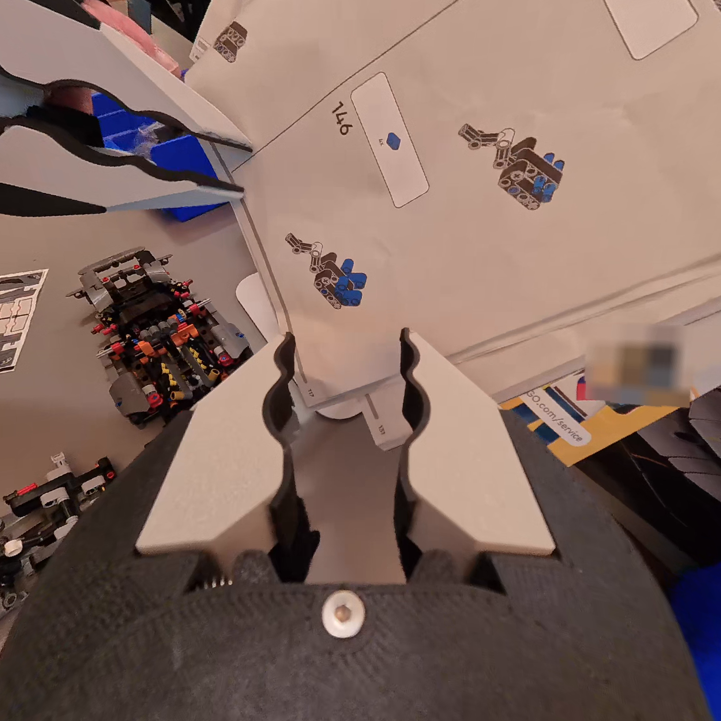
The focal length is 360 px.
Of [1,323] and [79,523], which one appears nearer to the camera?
[79,523]

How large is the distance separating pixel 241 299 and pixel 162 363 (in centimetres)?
12.3

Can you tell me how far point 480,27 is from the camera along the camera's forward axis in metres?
0.146

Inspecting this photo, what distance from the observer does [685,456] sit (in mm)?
224

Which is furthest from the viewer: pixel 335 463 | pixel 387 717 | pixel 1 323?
pixel 1 323

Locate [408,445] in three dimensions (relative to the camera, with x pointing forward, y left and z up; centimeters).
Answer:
(8.2, -1.1, -2.0)

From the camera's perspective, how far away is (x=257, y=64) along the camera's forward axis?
6.96 inches

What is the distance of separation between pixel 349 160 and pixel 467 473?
152 millimetres

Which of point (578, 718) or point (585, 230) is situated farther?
point (585, 230)

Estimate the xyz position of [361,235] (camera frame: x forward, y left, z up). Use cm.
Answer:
(17.0, 0.0, 5.9)

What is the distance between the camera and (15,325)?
37.9 cm

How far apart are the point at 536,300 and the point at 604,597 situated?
107 mm

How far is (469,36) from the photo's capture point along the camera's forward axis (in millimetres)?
147

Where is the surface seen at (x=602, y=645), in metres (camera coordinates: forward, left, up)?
(0.050, -0.034, -0.040)

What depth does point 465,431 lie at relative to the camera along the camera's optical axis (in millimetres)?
86

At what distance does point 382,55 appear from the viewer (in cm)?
16.0

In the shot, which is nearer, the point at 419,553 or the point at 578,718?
the point at 578,718

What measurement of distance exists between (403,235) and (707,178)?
3.94 inches

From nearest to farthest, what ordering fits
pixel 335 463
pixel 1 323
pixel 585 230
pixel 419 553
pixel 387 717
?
pixel 387 717 → pixel 585 230 → pixel 419 553 → pixel 335 463 → pixel 1 323

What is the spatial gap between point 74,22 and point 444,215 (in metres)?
0.156

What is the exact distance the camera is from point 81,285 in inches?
16.44

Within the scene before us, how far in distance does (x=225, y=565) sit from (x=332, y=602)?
24 mm

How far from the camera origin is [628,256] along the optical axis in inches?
4.98
